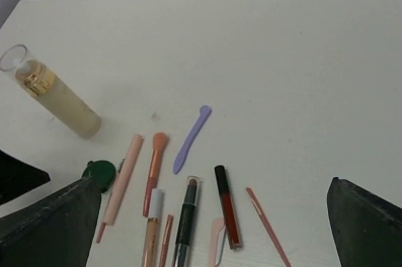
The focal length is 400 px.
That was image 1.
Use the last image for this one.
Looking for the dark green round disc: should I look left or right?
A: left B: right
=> A
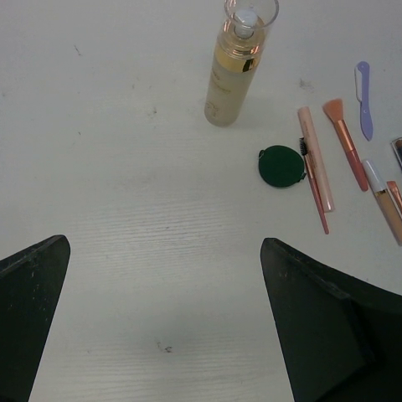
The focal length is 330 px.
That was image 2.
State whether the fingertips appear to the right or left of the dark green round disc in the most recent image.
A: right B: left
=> B
